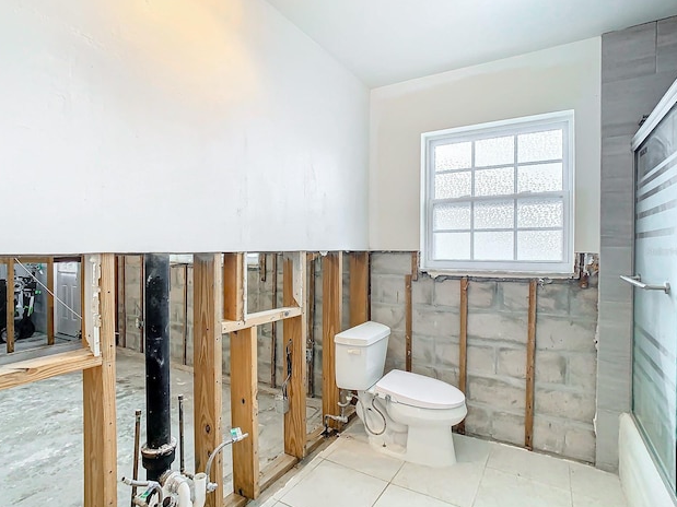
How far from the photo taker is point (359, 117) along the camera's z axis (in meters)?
2.88

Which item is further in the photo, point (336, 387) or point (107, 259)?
point (336, 387)

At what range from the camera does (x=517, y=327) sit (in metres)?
2.52

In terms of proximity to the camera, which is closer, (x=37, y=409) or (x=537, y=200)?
(x=537, y=200)

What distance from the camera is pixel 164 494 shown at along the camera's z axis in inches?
54.4

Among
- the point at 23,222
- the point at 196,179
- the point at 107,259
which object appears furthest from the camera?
the point at 196,179

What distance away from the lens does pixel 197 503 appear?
4.93 ft

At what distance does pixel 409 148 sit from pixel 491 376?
1.76 m

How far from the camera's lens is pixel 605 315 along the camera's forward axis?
225 cm

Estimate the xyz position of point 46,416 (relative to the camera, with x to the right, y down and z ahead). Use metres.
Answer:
(-2.26, 1.26, 2.90)

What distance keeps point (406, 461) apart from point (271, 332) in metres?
1.58

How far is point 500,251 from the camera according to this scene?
2611 mm

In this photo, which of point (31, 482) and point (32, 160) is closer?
point (32, 160)

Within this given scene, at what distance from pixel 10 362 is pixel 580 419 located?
2.90 m

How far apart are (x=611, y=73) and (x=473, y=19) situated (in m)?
0.92

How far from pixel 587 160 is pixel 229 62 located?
2140 mm

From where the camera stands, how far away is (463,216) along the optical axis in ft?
9.03

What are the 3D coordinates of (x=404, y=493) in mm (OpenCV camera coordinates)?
(357, 1307, 2048)

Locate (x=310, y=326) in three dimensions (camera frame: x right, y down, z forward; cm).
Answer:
(-25, 63, 323)

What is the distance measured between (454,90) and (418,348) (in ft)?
6.29

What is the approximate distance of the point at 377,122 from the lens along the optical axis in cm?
299

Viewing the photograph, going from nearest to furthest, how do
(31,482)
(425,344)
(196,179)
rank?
1. (196,179)
2. (31,482)
3. (425,344)

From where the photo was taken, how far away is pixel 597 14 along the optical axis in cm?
203
